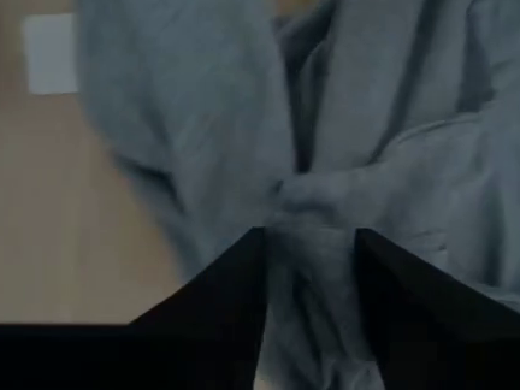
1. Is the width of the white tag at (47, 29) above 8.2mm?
Yes.
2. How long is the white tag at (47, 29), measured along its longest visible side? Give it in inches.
Somewhere around 1.4in.
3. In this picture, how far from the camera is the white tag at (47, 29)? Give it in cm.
I'd estimate 17.5cm.
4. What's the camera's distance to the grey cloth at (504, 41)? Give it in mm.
I'd estimate 211mm.
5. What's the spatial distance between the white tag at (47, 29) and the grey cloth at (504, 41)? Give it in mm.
About 231mm.
